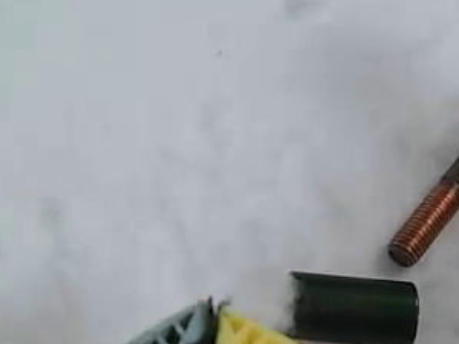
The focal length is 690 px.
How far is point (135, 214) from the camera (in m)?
0.205
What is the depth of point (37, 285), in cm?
19.2
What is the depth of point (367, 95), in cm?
23.1
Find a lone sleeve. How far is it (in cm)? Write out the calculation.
Position in the image: (355, 311)
Opposite edges: (292, 305), (418, 316)
Apparent span = √((418 − 292)² + (316 − 305)²) = 126 px
Actual span ≈ 3.3 cm
Distance from the camera = focal length × actual span ÷ apparent span = 690 × 3.3 ÷ 126 = 18.1 cm
